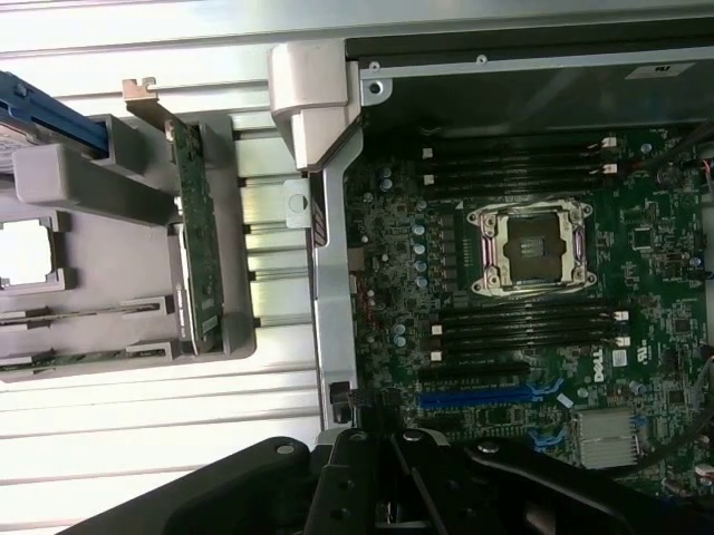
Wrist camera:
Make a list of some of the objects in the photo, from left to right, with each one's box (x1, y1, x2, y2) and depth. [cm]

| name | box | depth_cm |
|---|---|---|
| green expansion card | [167, 120, 223, 354] | 30.7 |
| open metal computer case | [270, 18, 714, 468] | 34.1 |
| green expansion card | [346, 128, 712, 496] | 35.3 |

